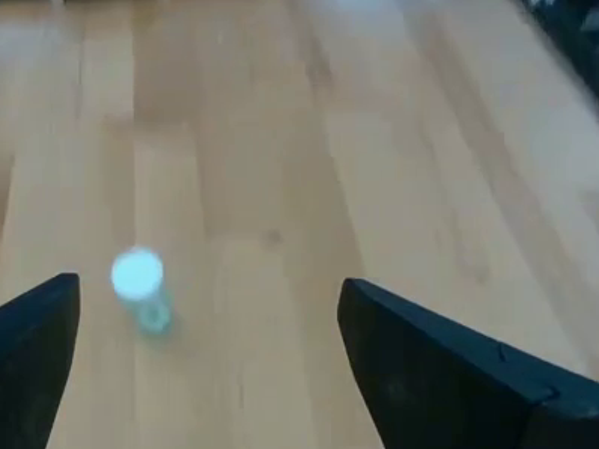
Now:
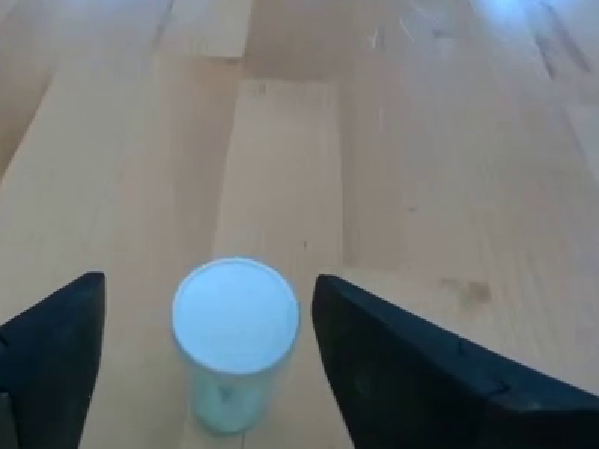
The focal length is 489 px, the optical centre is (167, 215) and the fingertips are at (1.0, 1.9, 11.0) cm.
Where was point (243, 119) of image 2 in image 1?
[138, 156]
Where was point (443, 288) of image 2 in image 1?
[256, 239]
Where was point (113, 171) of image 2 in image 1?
[69, 209]
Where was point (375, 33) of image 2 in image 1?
[214, 78]
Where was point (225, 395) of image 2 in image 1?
[152, 314]
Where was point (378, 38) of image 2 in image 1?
[216, 81]
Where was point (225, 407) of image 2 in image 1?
[153, 319]
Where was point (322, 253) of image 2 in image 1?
[192, 234]
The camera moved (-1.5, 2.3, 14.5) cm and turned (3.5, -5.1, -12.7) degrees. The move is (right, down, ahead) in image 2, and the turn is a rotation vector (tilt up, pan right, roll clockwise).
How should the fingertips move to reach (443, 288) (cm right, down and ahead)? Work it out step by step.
Same point in image 1: (256, 239)
Lens distortion: small
Corrected for the turn = (256, 239) rotated by (-3.5, 5.1, 12.7) degrees = (291, 294)
Disparity in x = 291 - 443 = -152 px
Pixels from centre = 291 - 167 = 124 px
Depth = (focal length * move right - pixels from centre * move ahead) / disparity = (489 * (-1.5) - 124 * 14.5) / (-152) = (-733.5 - 1798) / (-152) = -2531.5 / (-152) = 16.7 cm
Right of the camera = (x - centre x) * depth / focal length = (443 - 167) * 16.7 / 489 = 9.4 cm
Down from the camera = (y - centre y) * depth / focal length = (288 - 215) * 16.7 / 489 = 2.5 cm
From the fingertips = (right, down, depth) - fingertips = (9.4, 2.5, 16.7) - (1.0, 1.9, 11.0) = (8.4, 0.6, 5.7) cm
Would closing now pinch that exact spot? no
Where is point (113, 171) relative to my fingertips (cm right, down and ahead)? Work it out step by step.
Same point in image 1: (69, 209)
Lens distortion: small
Corrected for the turn = (69, 209) rotated by (-3.5, 5.1, 12.7) degrees = (114, 222)
Disparity in y = 222 - 171 = 51 px
Pixels from centre = 222 - 215 = 7 px
Depth = (focal length * move down - pixels from centre * move ahead) / disparity = (489 * 2.3 - 7 * 14.5) / 51 = (1124.7 - 101.5) / 51 = 1023.2 / 51 = 20.1 cm
Right of the camera = (x - centre x) * depth / focal length = (113 - 167) * 20.1 / 489 = -2.2 cm
Down from the camera = (y - centre y) * depth / focal length = (171 - 215) * 20.1 / 489 = -1.8 cm
From the fingertips = (right, down, depth) - fingertips = (-2.2, -1.8, 20.1) - (1.0, 1.9, 11.0) = (-3.2, -3.7, 9.1) cm
Would closing now pinch that exact spot? no
